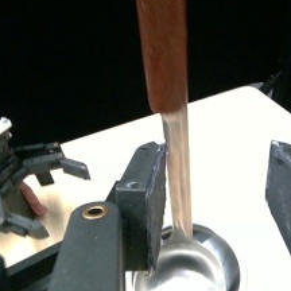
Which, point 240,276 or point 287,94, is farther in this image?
point 287,94

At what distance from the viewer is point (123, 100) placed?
99.2 cm

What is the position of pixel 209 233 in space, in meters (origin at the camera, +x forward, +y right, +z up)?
(0.376, 0.084, -0.115)

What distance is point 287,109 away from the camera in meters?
1.35

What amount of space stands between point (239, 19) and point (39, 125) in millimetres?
779

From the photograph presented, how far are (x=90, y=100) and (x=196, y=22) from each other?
44.1 centimetres

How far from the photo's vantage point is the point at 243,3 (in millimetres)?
1005

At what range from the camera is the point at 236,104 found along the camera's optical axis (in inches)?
22.96

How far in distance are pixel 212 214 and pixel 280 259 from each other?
106mm

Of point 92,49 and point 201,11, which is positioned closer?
point 92,49

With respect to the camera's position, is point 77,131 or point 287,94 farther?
point 287,94

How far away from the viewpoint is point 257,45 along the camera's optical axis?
1148 mm

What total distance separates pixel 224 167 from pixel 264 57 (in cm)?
92.9

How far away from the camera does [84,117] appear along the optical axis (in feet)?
3.17

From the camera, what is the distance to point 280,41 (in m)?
1.18

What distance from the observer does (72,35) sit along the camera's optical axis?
80.3 cm

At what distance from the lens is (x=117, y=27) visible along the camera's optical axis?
837 millimetres

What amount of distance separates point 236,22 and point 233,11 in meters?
0.04

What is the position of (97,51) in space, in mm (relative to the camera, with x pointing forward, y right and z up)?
(856, -132, 267)

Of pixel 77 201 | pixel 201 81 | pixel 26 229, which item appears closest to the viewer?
pixel 26 229

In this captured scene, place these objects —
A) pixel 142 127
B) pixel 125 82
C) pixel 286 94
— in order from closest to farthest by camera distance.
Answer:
pixel 142 127, pixel 125 82, pixel 286 94

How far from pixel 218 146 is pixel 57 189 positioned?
27.4cm

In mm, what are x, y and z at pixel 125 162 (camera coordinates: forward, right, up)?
(503, -31, -28)
